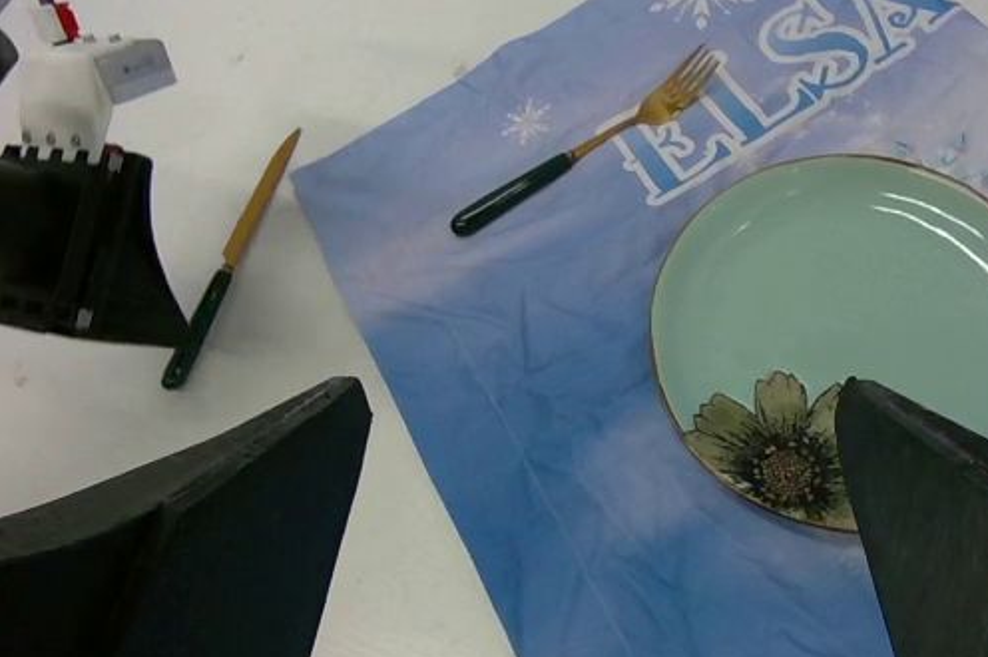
Does the green flower plate at [865, 305] fall outside a 600 mm radius around the gripper's fingertips?
1: No 2: Yes

1

How do I get the green flower plate at [865, 305] to the location of the knife at [226, 273]? Answer in camera directions: left/right, up/down, forward/back.
1: right 377 mm, up 17 mm and forward 103 mm 2: left 377 mm, up 17 mm and forward 103 mm

2

